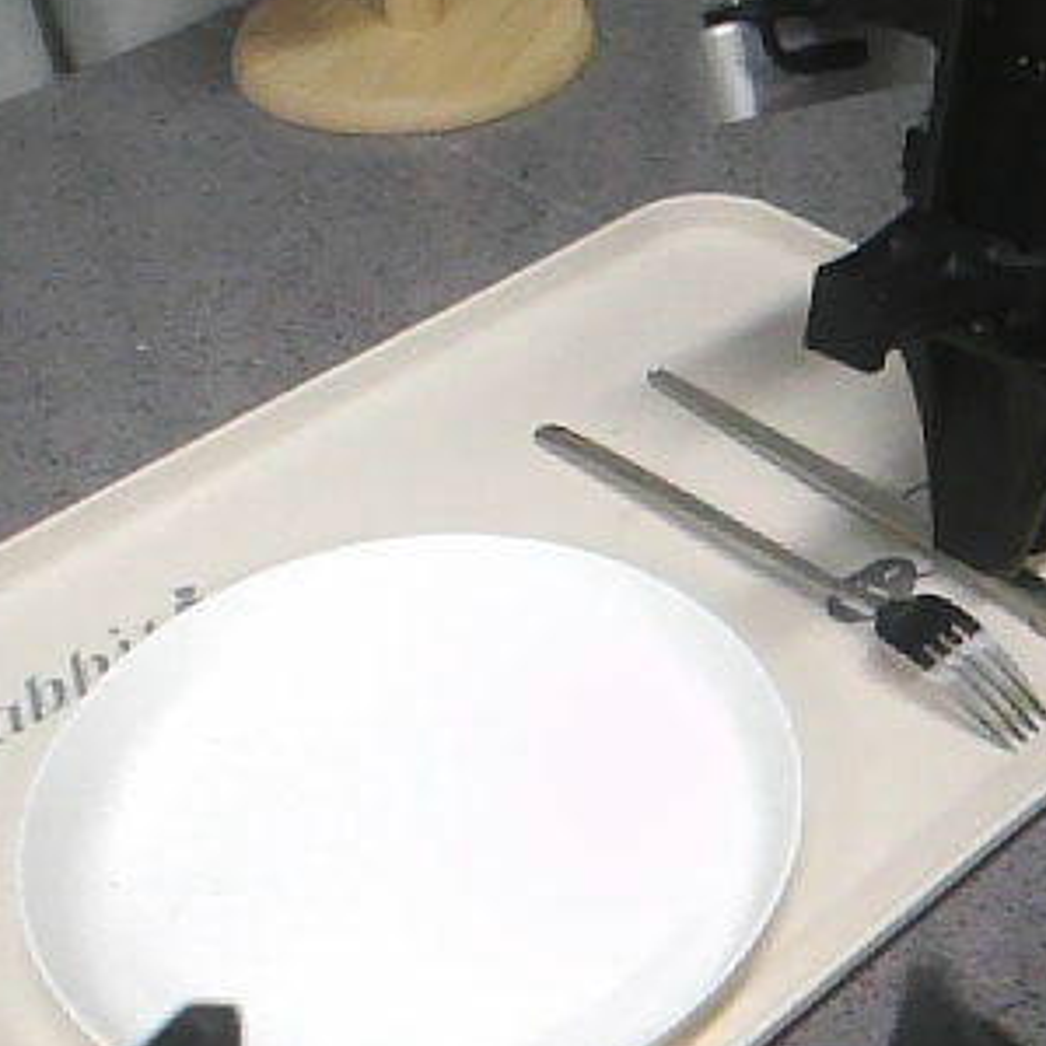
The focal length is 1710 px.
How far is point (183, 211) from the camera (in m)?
0.644
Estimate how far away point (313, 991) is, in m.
0.383
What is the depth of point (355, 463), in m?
0.523
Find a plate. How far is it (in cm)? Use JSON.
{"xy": [439, 802], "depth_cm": 41.9}
